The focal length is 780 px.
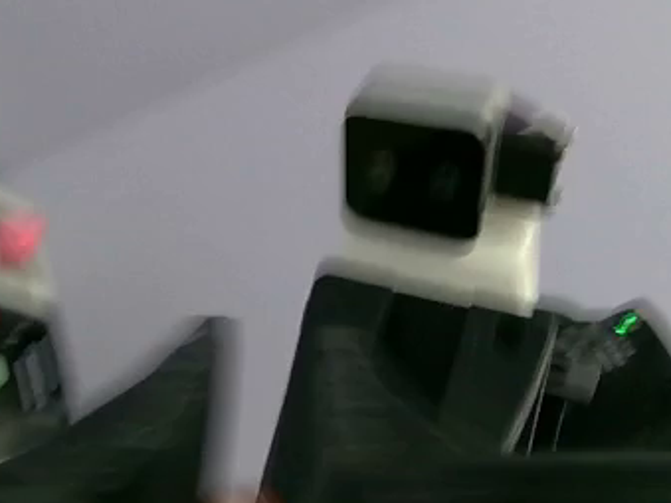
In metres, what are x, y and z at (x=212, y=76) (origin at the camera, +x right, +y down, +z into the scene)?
(-0.145, -0.206, 0.909)

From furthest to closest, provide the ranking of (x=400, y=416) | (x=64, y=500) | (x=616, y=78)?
(x=616, y=78) > (x=400, y=416) > (x=64, y=500)

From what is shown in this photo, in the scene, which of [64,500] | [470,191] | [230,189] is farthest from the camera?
[230,189]

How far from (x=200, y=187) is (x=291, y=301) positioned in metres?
0.174

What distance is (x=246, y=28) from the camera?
0.871 meters

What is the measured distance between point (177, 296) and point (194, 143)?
179mm

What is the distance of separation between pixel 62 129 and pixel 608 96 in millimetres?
622

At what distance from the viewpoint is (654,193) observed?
774 millimetres

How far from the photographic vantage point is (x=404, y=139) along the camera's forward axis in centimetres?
21.7

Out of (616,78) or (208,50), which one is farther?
(208,50)

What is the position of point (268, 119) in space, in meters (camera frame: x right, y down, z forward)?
(-0.077, -0.149, 0.882)

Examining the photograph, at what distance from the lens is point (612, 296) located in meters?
0.759

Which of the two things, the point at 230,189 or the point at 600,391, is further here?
the point at 230,189

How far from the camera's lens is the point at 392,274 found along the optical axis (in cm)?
21.9

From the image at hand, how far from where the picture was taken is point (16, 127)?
2.927 feet

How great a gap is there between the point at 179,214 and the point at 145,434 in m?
0.808

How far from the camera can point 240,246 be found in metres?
0.856

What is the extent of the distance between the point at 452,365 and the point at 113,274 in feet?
2.429

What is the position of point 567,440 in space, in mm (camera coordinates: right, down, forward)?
(76, 62, 257)

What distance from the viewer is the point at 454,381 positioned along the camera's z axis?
0.192 m

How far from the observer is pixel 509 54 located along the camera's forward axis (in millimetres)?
837

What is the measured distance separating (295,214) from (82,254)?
258 millimetres

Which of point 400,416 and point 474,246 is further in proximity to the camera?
point 474,246
